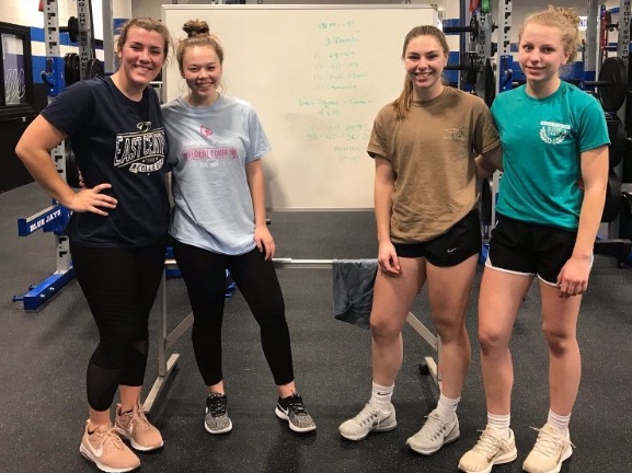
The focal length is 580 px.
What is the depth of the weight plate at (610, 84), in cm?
396.7
